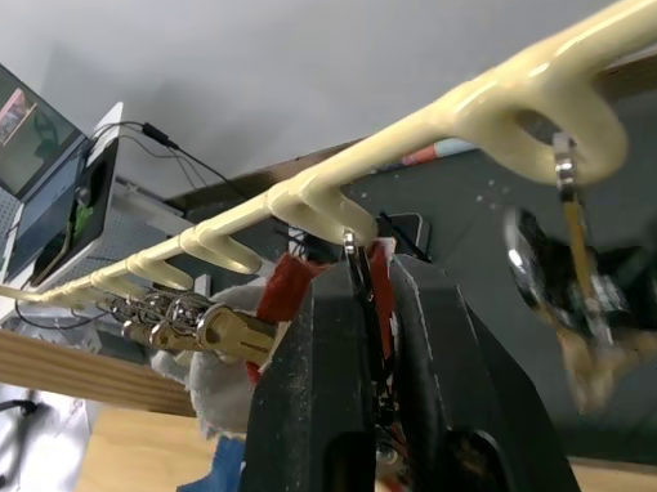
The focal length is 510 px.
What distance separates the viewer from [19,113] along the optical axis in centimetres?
121.1

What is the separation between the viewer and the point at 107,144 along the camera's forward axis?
109.1cm

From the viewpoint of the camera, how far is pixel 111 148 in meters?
1.07

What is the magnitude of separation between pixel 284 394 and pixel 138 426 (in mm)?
549

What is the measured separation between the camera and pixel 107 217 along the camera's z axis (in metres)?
0.96

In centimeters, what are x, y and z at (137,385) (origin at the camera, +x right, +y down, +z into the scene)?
(-20.7, 15.1, 54.8)

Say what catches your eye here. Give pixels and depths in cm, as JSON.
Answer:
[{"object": "clip", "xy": [363, 269], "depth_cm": 9.0}]

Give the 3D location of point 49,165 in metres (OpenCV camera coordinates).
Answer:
(-0.712, -0.206, 1.262)

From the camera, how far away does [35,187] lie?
131.8 centimetres

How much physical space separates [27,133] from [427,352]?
142.4 centimetres

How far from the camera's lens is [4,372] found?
1.523ft

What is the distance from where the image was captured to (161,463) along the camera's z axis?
1.621ft

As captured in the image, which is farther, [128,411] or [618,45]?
[128,411]

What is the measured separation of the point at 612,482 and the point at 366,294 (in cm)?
23.2

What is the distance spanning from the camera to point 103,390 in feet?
1.73

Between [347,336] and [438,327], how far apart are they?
0.01 m
